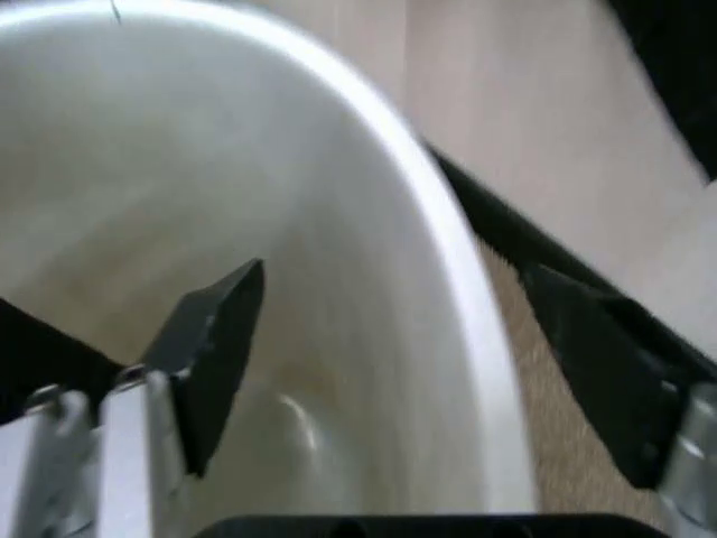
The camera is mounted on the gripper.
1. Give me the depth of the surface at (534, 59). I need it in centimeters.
28.6 centimeters
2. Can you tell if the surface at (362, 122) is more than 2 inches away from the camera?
yes
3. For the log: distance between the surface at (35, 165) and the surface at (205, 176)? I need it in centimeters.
7.3 centimeters
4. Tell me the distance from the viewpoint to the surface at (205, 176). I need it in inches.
7.0 inches
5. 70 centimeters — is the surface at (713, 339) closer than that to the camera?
yes
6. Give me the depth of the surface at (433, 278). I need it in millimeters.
107 millimeters
